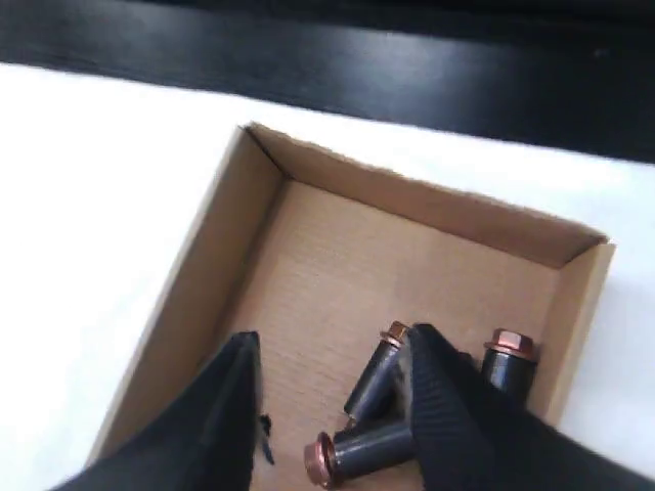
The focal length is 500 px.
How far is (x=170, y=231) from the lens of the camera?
0.815 feet

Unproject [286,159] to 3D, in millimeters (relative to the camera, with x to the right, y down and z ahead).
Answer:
(-20, -28, 215)

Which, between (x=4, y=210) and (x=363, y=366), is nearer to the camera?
(x=363, y=366)

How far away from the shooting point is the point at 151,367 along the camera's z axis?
0.638ft

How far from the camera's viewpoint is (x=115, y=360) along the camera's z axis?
0.778ft

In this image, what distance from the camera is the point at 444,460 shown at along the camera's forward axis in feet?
0.286

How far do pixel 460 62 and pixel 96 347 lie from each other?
21.9 centimetres

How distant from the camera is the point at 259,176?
0.218 meters

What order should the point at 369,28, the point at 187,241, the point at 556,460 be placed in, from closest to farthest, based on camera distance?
the point at 556,460 < the point at 187,241 < the point at 369,28

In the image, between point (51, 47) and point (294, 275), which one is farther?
point (51, 47)

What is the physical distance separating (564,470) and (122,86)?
0.279 meters

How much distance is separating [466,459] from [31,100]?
1.002 ft

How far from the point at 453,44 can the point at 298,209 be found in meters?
0.109

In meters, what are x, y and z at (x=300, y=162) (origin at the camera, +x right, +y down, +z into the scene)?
(-0.013, -0.026, 0.212)

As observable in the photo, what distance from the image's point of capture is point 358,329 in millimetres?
217

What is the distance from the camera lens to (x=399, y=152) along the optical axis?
232 mm

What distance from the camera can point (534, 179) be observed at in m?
0.212

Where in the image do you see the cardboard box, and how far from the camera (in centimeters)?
[429, 209], 20.6 centimeters
